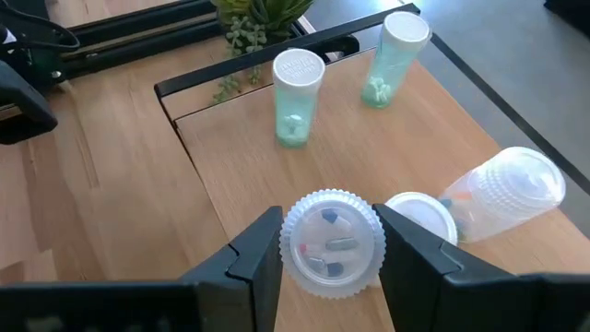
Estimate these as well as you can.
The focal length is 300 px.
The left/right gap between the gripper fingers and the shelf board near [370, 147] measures 36 mm to the right.
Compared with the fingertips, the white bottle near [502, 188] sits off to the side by 80 mm to the right.
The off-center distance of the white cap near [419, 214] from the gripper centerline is 47 mm to the right.
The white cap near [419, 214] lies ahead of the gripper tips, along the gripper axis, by 31 mm.
